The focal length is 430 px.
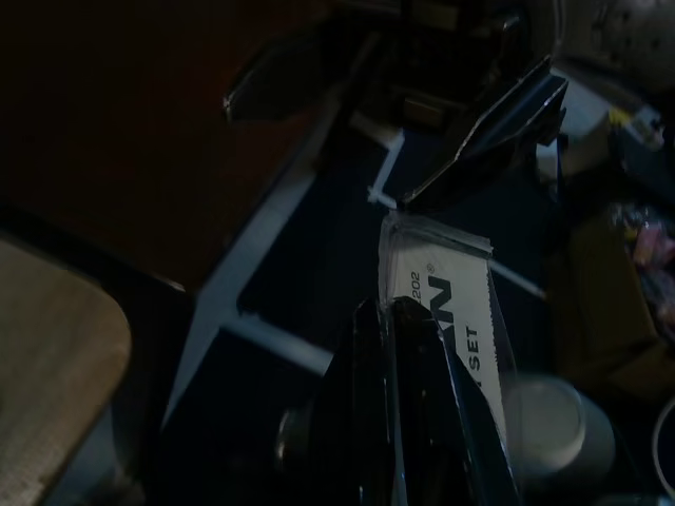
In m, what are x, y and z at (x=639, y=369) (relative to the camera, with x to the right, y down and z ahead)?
(0.623, 0.245, 0.891)

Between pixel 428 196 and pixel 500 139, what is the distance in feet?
0.09

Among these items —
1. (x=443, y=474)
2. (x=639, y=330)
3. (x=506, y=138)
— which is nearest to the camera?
(x=443, y=474)

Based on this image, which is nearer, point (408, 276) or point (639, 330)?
point (408, 276)

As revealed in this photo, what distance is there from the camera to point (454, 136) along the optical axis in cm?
12.5

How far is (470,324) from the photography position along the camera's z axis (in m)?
0.13

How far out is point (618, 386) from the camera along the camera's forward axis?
0.95 metres

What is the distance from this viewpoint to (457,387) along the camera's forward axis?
0.246 feet

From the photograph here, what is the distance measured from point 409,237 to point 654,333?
921mm

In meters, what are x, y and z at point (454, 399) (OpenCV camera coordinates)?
(0.019, 0.025, 0.072)

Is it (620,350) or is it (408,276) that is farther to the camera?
(620,350)

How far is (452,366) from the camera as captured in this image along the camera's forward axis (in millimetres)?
80

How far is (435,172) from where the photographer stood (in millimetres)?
130

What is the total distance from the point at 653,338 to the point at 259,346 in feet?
2.54

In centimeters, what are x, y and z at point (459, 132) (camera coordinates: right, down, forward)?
(3.4, -3.5, 12.5)

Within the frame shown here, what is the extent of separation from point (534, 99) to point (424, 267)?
0.06 meters

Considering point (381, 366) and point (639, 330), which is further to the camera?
point (639, 330)

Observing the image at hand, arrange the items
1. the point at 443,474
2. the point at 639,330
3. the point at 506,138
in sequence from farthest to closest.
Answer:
the point at 639,330, the point at 506,138, the point at 443,474

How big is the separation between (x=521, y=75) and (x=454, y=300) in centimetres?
7.3

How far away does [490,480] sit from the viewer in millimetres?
63

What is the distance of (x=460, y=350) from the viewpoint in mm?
127

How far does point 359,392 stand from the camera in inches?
2.90

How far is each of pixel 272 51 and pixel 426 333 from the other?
0.362 feet
